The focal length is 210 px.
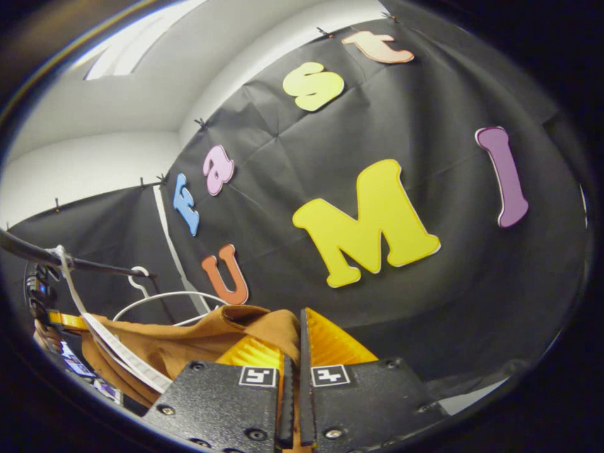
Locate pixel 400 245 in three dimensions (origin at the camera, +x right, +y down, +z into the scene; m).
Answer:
(0.233, 0.048, 0.437)

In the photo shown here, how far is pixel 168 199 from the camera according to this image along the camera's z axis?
104.1 centimetres

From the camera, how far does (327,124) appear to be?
0.51 m

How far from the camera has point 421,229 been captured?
0.41 m

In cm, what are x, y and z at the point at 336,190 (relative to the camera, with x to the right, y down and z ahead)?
(9.1, -10.7, 51.4)

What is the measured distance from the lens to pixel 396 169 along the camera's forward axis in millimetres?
425

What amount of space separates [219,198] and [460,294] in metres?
0.91

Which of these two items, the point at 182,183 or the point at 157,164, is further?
the point at 157,164

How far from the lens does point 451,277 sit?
380 mm

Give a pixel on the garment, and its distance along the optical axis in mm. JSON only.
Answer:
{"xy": [205, 336], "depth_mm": 124}

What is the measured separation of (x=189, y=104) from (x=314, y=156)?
207.4 cm

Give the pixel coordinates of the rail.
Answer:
(73, 261)

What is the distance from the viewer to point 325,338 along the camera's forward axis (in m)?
0.10

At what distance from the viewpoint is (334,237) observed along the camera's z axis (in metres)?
0.52

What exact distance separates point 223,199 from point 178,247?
20.10 inches

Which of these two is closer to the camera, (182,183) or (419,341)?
(419,341)

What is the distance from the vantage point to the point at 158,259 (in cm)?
88.5

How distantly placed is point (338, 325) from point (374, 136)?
623mm

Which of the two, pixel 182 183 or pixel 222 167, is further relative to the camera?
pixel 182 183
